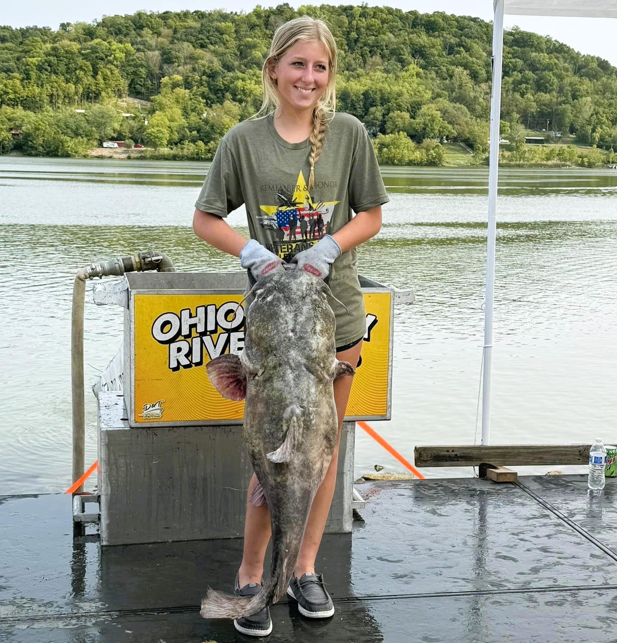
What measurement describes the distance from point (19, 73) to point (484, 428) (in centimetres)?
6578

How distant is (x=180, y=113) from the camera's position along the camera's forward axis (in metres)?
61.3

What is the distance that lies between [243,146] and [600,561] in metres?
2.24

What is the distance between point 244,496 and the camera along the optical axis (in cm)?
375

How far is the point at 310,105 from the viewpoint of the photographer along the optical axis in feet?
9.70

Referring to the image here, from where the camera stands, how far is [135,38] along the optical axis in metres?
69.7

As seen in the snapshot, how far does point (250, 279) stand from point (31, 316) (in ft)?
45.5

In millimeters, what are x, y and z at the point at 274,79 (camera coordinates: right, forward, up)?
(-119, 3007, 846)

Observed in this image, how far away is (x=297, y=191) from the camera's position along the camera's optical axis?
298cm

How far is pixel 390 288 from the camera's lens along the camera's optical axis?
3.89 meters

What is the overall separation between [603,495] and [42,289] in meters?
16.0

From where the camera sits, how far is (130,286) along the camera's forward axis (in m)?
3.87

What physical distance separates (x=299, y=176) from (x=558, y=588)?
1867mm

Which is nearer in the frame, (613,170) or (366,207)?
(366,207)

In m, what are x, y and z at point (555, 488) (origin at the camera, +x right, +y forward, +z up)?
(1.29, 4.49, -0.87)

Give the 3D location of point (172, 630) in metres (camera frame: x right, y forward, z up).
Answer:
(-0.47, 2.92, -1.06)

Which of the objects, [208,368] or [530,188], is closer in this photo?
[208,368]

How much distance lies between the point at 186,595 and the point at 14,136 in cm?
6875

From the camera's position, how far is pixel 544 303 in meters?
18.6

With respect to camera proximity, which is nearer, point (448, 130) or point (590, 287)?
point (590, 287)

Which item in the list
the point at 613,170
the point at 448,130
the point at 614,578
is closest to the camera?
the point at 614,578

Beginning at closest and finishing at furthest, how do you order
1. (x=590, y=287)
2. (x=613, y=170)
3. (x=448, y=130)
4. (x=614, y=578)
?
(x=614, y=578), (x=590, y=287), (x=448, y=130), (x=613, y=170)

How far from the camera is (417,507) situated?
4.16 m
